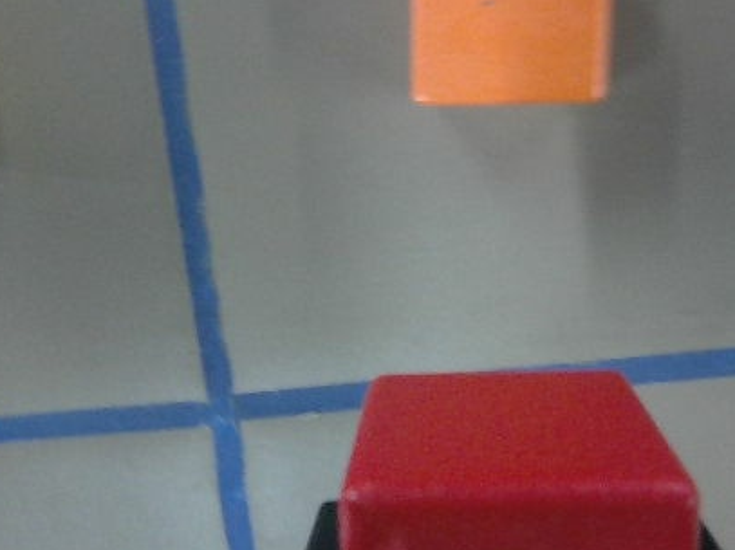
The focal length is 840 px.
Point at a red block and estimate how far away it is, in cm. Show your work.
Pixel: (519, 507)
Edge pixels: (340, 522), (697, 522)
Span in the image = 697 − 340 = 357 px
Actual span ≈ 4.9 cm
Depth = focal length × actual span / span in the image = 840 × 4.9 / 357 = 11.5 cm
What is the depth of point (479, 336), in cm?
27.8
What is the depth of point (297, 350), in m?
0.283
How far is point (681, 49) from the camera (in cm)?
25.6
